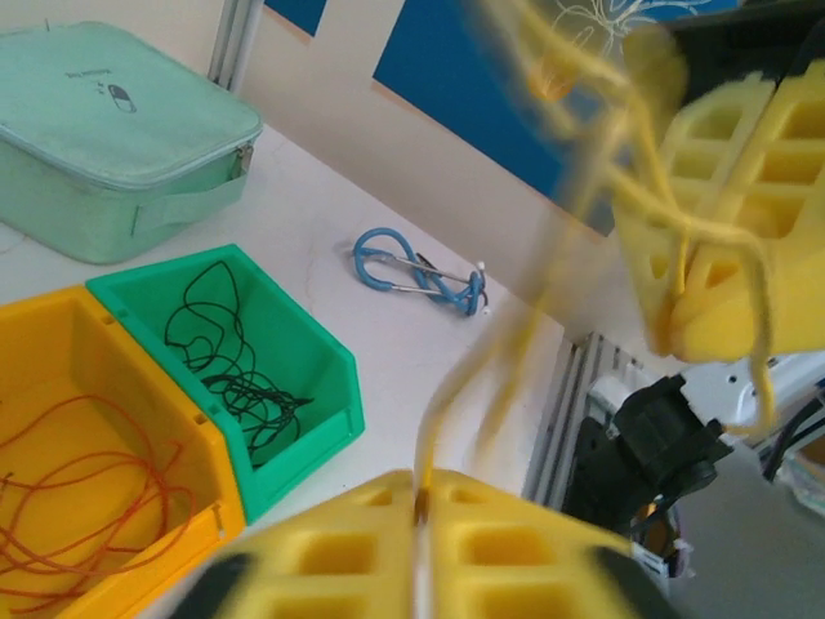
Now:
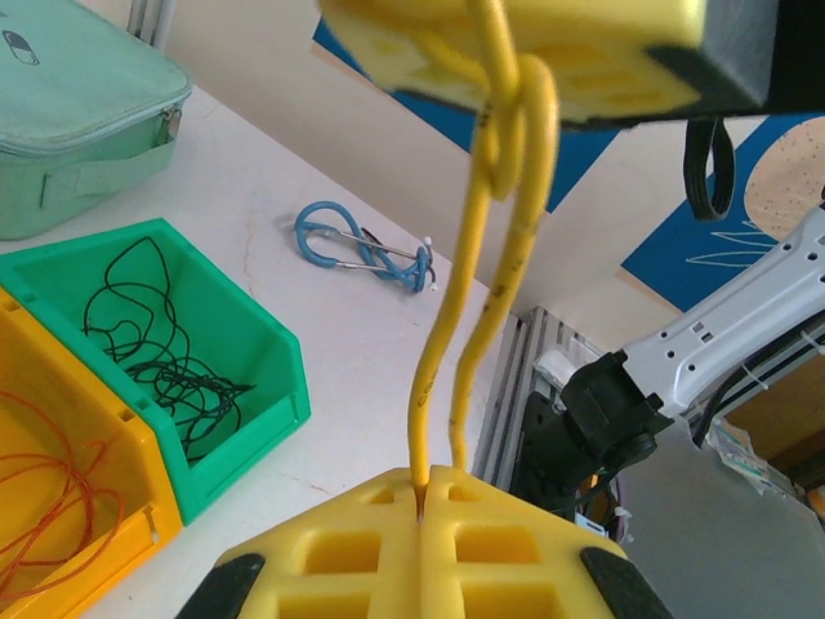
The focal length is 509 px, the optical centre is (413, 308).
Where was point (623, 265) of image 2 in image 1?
hidden
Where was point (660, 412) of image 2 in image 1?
[721, 439]
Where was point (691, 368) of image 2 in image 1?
[755, 393]
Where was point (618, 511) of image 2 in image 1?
[677, 543]
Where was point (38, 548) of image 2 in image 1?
[122, 536]
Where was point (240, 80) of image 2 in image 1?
[305, 117]
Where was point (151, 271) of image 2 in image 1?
[223, 292]
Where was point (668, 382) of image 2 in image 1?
[730, 408]
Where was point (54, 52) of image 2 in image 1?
[148, 100]
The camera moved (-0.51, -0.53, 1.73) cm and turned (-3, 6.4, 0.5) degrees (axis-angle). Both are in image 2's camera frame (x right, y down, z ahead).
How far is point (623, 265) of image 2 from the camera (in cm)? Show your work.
Match in image 1: hidden, so can't triangulate
Depth: about 72.0 cm
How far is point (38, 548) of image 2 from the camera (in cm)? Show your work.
Match in image 1: (122, 536)
Lens distortion: small
Corrected for the turn = (122, 536) rotated by (3, -6.4, -0.5) degrees = (51, 523)
Shift in y = 523 - 548 = -25 px
Pixels from centre = 523 - 308 = 215 px
Depth = (focal length * move down - pixels from centre * move ahead) / shift = (509 * (-0.53) - 215 * 1.73) / (-25) = (-269.77 - 371.95) / (-25) = -641.72 / (-25) = 25.7 cm
